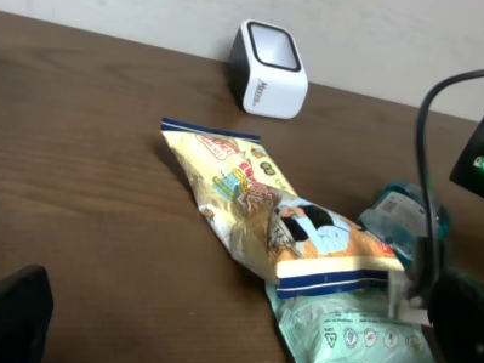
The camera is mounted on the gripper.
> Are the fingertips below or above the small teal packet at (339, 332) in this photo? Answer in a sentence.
In the photo, the fingertips are above the small teal packet at (339, 332).
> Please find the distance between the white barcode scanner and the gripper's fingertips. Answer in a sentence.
The gap between the jaw tips and the white barcode scanner is about 0.414 m.
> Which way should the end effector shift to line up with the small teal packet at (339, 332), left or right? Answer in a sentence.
To bring the tool in line with the small teal packet at (339, 332), nudge it right.
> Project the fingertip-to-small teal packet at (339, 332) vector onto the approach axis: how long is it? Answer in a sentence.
Depth-wise, along the approach, the small teal packet at (339, 332) lies in front of the fingers by 0.109 m.
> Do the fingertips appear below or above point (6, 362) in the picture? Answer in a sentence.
In the picture, the fingertips are above point (6, 362).
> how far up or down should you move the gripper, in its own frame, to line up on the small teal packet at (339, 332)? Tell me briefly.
Shift 0.149 m down.
